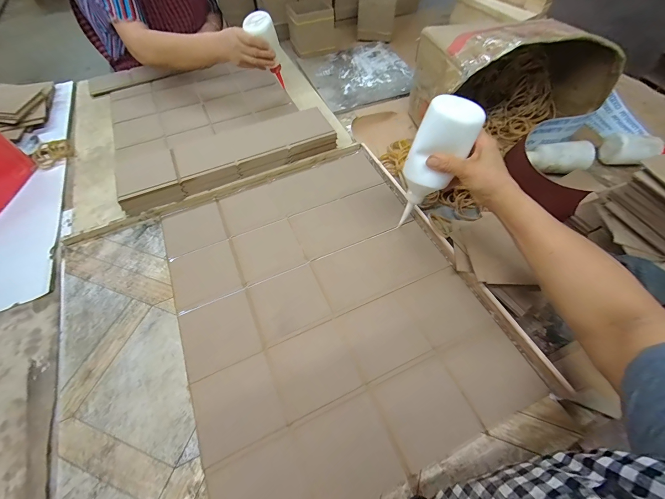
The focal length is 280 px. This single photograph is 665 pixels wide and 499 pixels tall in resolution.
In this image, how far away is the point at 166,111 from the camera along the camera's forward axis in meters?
0.716

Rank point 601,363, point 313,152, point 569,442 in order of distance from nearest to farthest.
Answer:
point 601,363 → point 569,442 → point 313,152

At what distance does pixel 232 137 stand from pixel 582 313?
0.670m

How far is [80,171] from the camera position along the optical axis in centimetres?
61.3

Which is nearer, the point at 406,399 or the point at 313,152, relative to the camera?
the point at 406,399

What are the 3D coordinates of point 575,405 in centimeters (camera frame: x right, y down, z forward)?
(31.6, 20.3, 36.5)

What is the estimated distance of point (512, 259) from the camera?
1.363 ft

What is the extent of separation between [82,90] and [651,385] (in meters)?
1.236

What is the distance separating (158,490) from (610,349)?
0.527 meters

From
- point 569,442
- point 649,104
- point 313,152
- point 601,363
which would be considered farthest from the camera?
point 649,104

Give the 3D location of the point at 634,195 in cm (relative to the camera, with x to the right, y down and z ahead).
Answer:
(41.8, -7.4, 38.9)

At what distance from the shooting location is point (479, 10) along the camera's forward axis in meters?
0.785

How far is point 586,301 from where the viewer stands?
1.039 ft

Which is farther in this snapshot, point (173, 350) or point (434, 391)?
point (173, 350)

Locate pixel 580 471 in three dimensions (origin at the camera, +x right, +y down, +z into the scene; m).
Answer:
(0.195, 0.174, 0.221)

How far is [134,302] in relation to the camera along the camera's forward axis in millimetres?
453

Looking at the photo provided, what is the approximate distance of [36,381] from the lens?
40.0 cm

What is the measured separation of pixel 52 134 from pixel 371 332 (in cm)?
87.4

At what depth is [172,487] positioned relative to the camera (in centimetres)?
32.9

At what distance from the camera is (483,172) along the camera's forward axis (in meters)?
0.360

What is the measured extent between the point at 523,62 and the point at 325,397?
798 mm

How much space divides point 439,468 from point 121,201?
64.6 centimetres
